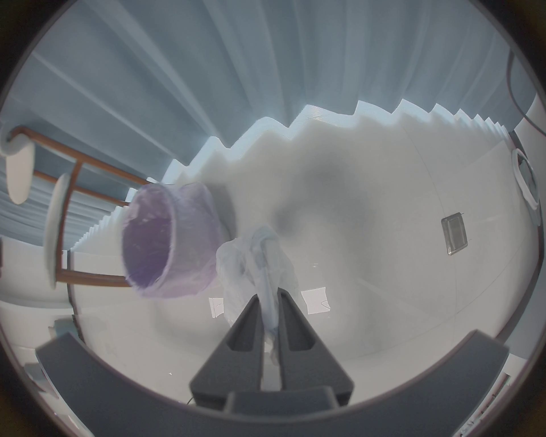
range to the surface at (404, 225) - 33.2 cm
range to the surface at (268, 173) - 47.7 cm
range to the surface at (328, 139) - 44.4 cm
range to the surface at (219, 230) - 35.1 cm
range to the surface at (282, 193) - 45.0 cm
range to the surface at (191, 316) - 46.1 cm
